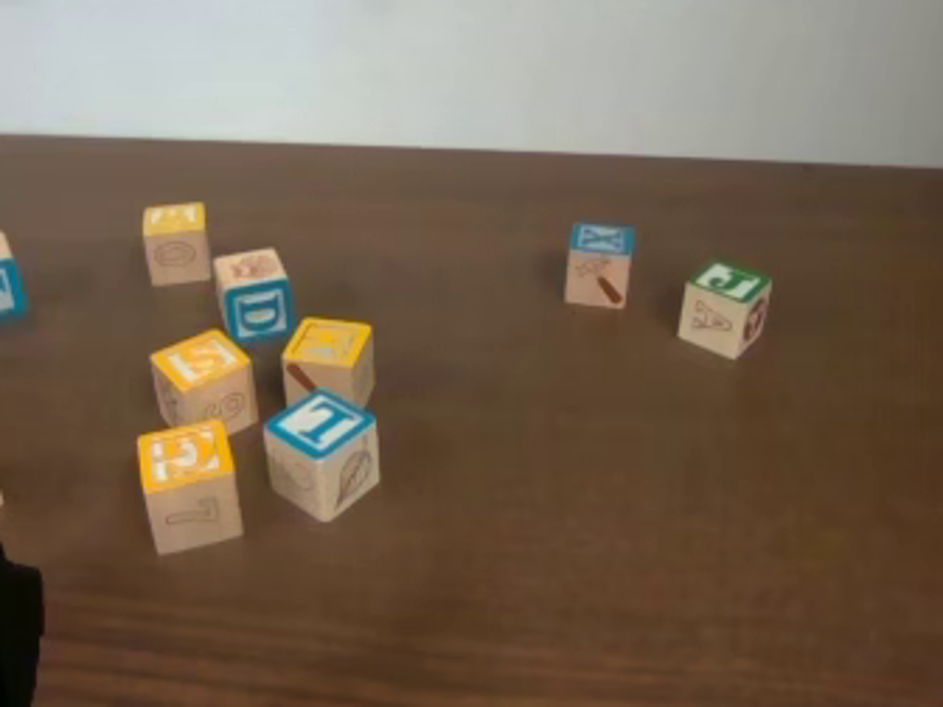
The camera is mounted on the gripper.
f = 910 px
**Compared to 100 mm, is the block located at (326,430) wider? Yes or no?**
no

